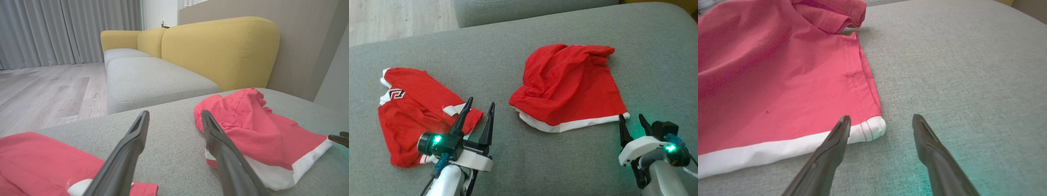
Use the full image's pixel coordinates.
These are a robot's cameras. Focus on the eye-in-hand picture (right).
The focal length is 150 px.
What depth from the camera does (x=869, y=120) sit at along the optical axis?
0.386ft

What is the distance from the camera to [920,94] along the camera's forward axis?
144 millimetres

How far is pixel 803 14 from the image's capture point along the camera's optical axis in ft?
0.600

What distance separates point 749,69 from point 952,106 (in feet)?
0.654

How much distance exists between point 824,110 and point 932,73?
0.373 ft

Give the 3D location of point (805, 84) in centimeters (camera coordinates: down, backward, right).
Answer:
(-1.4, -16.0, -6.9)

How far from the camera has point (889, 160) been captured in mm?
113

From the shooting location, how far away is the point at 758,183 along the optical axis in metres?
0.112

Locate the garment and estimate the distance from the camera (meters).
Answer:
(767, 76), 0.162 meters

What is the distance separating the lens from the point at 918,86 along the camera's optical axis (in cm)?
15.1

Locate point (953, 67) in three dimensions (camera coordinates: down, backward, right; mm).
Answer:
(-33, -163, 88)

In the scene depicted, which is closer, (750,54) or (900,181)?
(900,181)

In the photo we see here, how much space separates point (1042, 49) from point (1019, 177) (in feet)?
0.582

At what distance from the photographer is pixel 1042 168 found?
3.80 inches

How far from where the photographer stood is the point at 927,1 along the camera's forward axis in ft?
1.038

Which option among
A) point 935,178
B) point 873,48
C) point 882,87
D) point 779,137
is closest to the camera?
point 935,178

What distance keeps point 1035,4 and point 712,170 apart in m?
0.772

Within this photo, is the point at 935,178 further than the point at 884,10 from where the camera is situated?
No
